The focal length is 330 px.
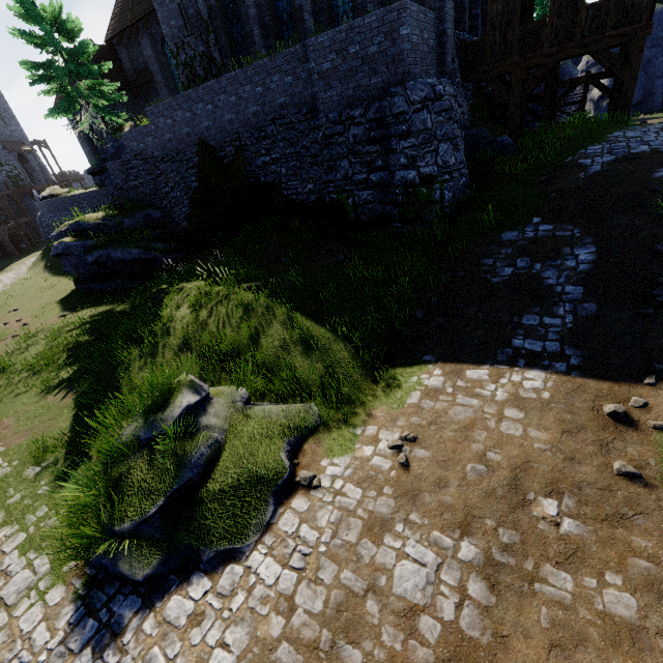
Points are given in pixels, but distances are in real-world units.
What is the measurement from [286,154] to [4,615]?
48.5 ft

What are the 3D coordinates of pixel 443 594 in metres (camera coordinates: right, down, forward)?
(1.37, 3.20, 4.04)

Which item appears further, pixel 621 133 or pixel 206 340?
pixel 621 133

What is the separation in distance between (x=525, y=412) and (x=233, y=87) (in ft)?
51.3

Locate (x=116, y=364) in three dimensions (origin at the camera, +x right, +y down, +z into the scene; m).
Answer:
(-6.79, 1.03, 10.48)

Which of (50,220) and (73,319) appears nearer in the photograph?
(73,319)

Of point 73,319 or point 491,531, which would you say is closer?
point 491,531

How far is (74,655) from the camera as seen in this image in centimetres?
438

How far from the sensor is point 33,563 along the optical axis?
5.60 metres

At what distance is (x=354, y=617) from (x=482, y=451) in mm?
2954

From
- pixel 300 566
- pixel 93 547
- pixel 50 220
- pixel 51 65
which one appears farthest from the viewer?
pixel 50 220

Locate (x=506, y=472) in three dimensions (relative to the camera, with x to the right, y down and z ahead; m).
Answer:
(2.62, 2.12, 4.97)

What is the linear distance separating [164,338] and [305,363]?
17.4 feet

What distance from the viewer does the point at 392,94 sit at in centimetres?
1056

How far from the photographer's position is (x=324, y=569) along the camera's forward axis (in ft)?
15.1

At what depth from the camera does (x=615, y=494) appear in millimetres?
4422

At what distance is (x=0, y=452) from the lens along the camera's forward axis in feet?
27.2

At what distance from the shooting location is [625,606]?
358 cm

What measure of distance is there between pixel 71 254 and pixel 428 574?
22.8 metres

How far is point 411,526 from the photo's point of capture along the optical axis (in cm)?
474

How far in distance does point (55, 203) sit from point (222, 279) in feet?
79.2

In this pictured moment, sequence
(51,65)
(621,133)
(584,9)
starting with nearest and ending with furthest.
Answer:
(621,133)
(584,9)
(51,65)

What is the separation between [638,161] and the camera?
9281 mm
